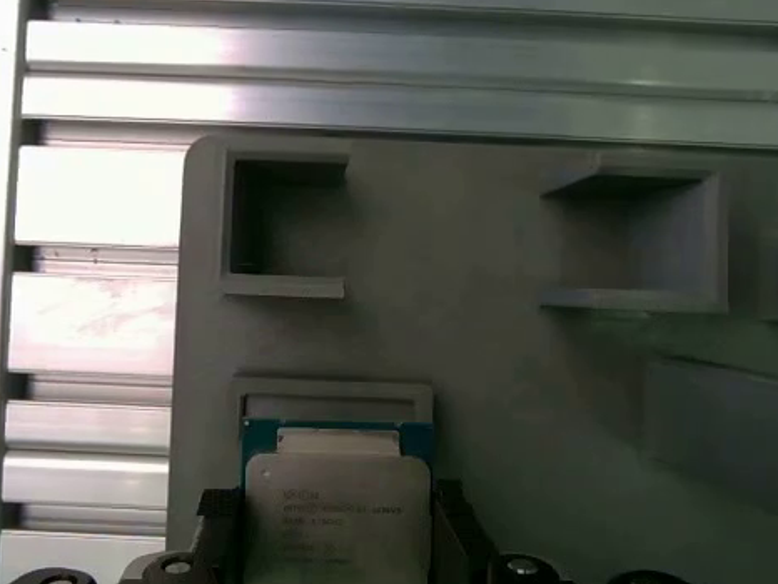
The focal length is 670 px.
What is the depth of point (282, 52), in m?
0.21
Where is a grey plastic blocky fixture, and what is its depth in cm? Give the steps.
Location: (641, 247)
Opposite edges: (561, 231), (724, 234)
Apparent size = sqrt((724 - 561)^2 + (234 - 231)^2) = 163 px
Actual size: about 4.6 cm
Distance = focal length * actual size / apparent size = 670 * 4.6 / 163 = 18.9 cm
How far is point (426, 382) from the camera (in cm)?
19.7
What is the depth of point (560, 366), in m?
0.20
